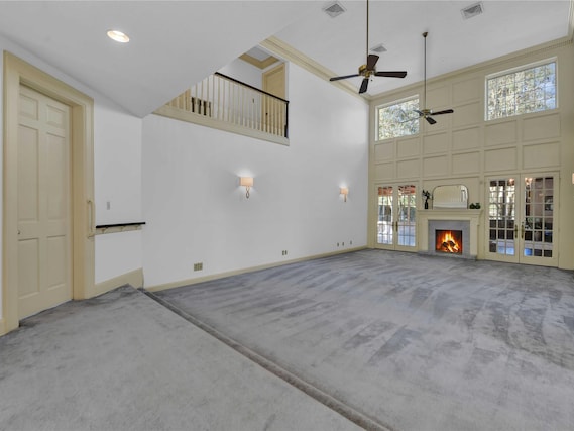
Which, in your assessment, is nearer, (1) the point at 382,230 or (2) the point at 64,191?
(2) the point at 64,191

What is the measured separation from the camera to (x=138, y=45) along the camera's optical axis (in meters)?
2.42

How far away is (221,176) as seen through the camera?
5.30 metres

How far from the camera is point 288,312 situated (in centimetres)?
339

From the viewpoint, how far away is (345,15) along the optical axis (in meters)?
5.39

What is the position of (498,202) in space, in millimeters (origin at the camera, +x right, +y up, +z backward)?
(5274, 322, -6904)

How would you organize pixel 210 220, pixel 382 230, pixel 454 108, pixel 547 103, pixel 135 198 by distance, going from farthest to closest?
pixel 382 230
pixel 454 108
pixel 547 103
pixel 210 220
pixel 135 198

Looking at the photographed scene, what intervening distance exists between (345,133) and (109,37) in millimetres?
6770

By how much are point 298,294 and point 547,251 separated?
6.09 m

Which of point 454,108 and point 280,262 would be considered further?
point 454,108

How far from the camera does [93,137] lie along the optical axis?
3642 millimetres

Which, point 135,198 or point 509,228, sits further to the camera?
point 509,228

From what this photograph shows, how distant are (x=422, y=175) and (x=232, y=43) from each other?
7187mm

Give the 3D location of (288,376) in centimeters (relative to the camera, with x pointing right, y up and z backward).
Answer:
(1, -115, -203)

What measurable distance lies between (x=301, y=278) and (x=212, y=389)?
335 cm

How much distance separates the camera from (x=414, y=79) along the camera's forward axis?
26.0 feet

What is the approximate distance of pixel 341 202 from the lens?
8097mm

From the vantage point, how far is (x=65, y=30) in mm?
2318

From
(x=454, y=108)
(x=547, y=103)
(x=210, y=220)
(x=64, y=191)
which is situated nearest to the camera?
(x=64, y=191)

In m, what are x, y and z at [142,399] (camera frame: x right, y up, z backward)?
(-0.85, -1.09, -1.74)

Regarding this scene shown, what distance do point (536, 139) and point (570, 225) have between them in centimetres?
204

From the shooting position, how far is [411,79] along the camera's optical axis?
7.92 m

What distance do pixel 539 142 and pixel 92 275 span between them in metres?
8.92
